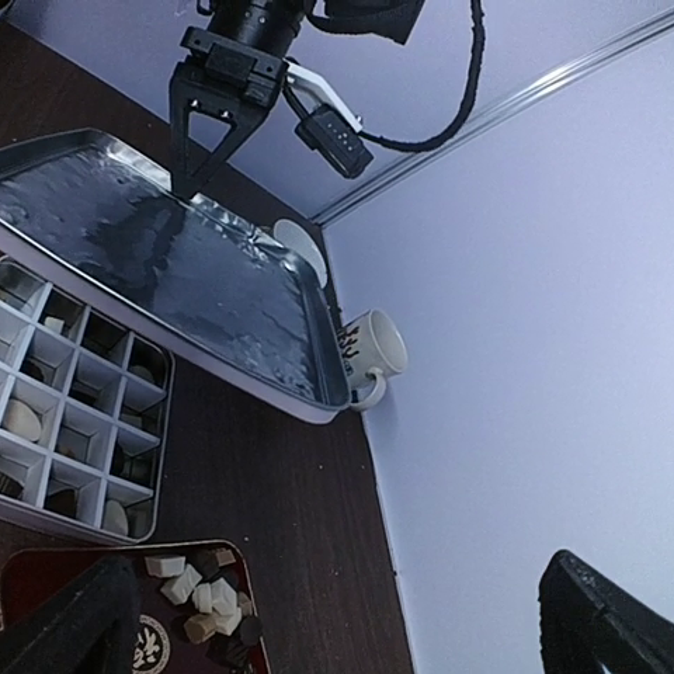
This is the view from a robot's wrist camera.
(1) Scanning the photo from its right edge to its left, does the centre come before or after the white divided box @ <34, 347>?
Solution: before
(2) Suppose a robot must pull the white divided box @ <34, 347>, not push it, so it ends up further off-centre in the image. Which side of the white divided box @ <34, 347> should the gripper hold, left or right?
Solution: left
